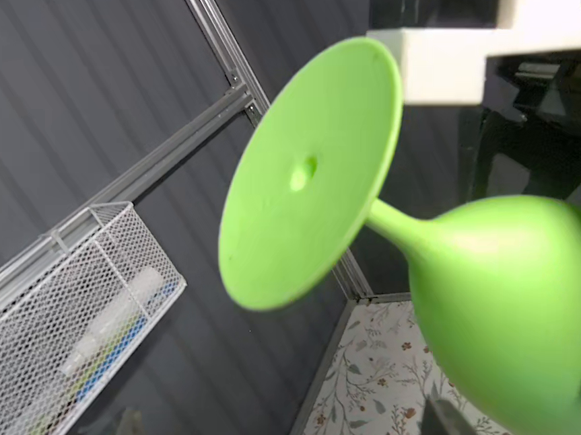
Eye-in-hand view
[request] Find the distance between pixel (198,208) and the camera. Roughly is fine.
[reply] about 706 millimeters
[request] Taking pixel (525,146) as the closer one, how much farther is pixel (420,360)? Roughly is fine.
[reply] about 536 millimeters
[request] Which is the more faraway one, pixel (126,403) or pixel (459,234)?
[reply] pixel (126,403)
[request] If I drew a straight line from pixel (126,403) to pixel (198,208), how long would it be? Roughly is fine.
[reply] about 267 millimeters
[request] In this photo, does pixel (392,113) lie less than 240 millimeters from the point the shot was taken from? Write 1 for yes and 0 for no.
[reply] 1
